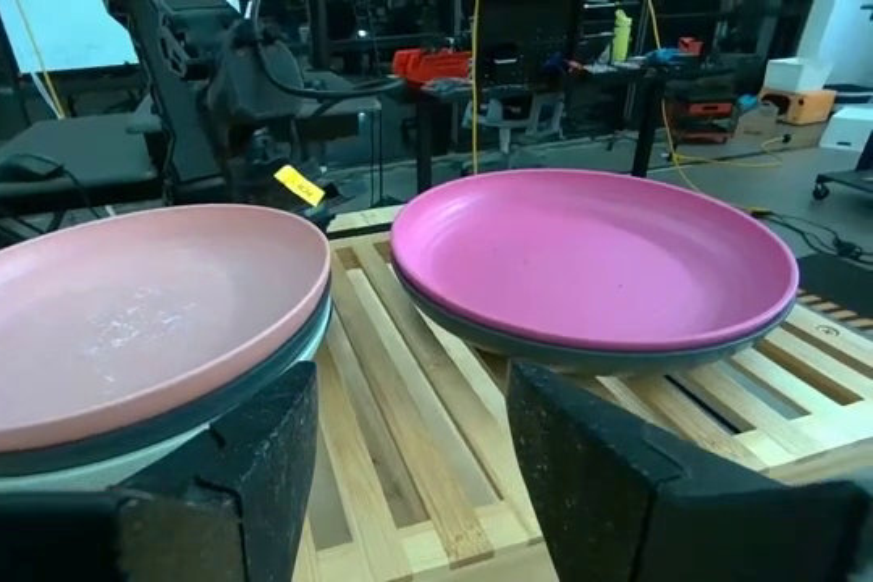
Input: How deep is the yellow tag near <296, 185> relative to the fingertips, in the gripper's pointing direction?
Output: 0.332 m
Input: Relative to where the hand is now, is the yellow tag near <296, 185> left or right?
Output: Left
